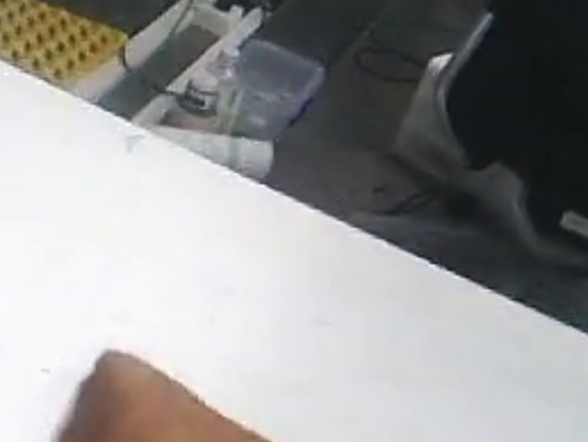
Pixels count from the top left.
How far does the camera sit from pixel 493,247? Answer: approx. 185.0 cm
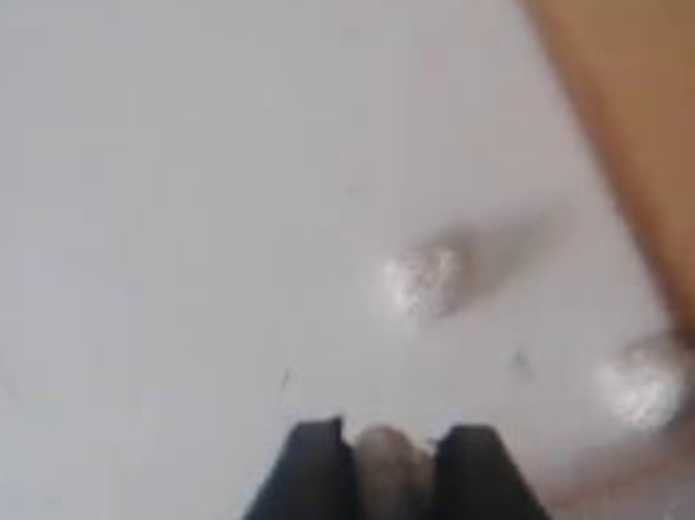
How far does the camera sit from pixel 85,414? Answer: approx. 29.5 cm
